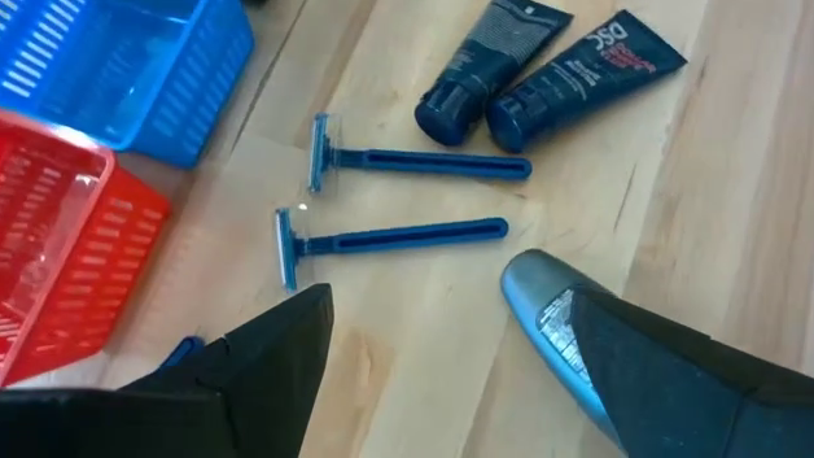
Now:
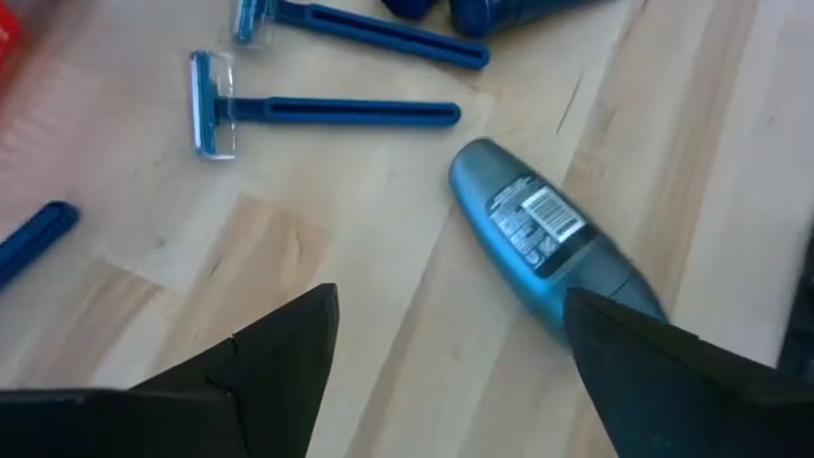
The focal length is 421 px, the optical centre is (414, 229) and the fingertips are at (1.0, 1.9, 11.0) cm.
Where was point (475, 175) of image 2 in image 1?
[525, 287]
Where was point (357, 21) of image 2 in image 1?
[406, 157]
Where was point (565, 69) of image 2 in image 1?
[617, 161]
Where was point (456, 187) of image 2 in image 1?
[509, 299]
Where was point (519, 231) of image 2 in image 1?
[570, 346]
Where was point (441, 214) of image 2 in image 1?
[499, 325]
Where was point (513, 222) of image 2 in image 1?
[563, 336]
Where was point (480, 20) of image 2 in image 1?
[514, 140]
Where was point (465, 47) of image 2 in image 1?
[507, 163]
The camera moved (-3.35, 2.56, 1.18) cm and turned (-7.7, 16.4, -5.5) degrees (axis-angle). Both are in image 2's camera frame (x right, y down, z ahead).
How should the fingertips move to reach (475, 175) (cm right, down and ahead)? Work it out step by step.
Same point in image 1: (525, 287)
Lens distortion: small
Corrected for the turn = (525, 287) rotated by (7.7, -16.4, 5.5) degrees = (398, 233)
Disparity in x = 398 - 475 = -77 px
Pixels from centre = 398 - 414 = -16 px
Depth = (focal length * move right - pixels from centre * move ahead) / disparity = (421 * (-3.35) - (-16) * 1.18) / (-77) = (-1410.35 - (-18.88)) / (-77) = -1391.47 / (-77) = 18.1 cm
Right of the camera = (x - centre x) * depth / focal length = (475 - 414) * 18.1 / 421 = 2.6 cm
Down from the camera = (y - centre y) * depth / focal length = (175 - 229) * 18.1 / 421 = -2.3 cm
Offset = (right, down, depth) - fingertips = (2.6, -2.3, 18.1) - (1.0, 1.9, 11.0) = (1.6, -4.2, 7.1) cm
Would closing now pinch that exact spot? no
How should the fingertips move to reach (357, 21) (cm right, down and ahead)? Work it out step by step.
Same point in image 1: (406, 157)
Lens distortion: small
Corrected for the turn = (406, 157) rotated by (7.7, -16.4, 5.5) degrees = (290, 85)
Disparity in x = 290 - 357 = -67 px
Pixels from centre = 290 - 414 = -124 px
Depth = (focal length * move right - pixels from centre * move ahead) / disparity = (421 * (-3.35) - (-124) * 1.18) / (-67) = (-1410.35 - (-146.32)) / (-67) = -1264.03 / (-67) = 18.9 cm
Right of the camera = (x - centre x) * depth / focal length = (357 - 414) * 18.9 / 421 = -2.6 cm
Down from the camera = (y - centre y) * depth / focal length = (21 - 229) * 18.9 / 421 = -9.3 cm
Offset = (right, down, depth) - fingertips = (-2.6, -9.3, 18.9) - (1.0, 1.9, 11.0) = (-3.6, -11.2, 7.9) cm
Would closing now pinch that exact spot? no
